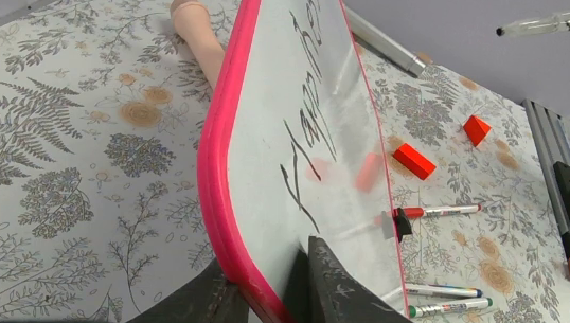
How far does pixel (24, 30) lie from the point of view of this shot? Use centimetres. About 49.7 centimetres
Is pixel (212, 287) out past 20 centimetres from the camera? No
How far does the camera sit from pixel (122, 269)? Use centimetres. About 33.3 centimetres
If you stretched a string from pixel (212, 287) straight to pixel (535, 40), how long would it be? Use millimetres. About 907 millimetres
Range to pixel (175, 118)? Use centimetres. About 48.1 centimetres
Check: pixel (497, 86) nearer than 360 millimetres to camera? No
